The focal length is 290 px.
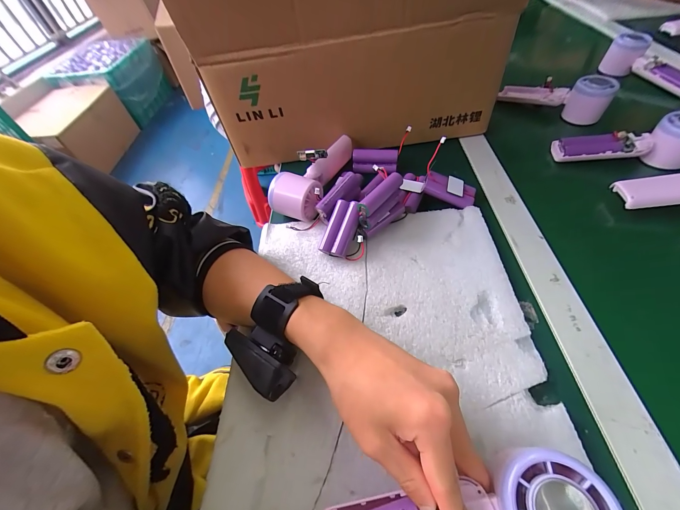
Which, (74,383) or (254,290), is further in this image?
(254,290)

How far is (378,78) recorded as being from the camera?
0.457 metres

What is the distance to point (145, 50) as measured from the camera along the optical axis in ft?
6.625

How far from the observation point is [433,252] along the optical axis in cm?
32.9

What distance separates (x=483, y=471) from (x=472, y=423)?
0.042 meters

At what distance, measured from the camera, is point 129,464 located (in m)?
0.226

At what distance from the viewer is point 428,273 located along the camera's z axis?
313 millimetres

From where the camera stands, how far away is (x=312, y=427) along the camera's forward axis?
0.233 meters

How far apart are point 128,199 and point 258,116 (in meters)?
0.237

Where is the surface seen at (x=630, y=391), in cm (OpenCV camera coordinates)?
(23.8, 11.2, 23.4)

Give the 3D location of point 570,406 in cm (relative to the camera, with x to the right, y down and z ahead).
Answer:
(18.8, 12.4, 23.3)

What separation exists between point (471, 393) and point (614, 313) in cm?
38.7

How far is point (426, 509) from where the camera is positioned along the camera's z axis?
0.168m

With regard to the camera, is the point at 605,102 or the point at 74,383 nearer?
the point at 74,383

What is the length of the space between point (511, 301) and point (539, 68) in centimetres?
98.4

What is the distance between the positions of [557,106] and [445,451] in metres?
0.584

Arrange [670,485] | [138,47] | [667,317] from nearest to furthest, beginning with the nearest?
[670,485]
[667,317]
[138,47]

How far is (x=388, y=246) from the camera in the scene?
0.342m

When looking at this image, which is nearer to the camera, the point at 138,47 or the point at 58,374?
the point at 58,374

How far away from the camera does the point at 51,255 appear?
0.611 ft

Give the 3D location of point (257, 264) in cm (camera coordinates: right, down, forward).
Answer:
(-8.3, 1.0, 28.9)

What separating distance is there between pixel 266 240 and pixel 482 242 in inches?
10.40

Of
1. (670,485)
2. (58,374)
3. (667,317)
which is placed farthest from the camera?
(667,317)
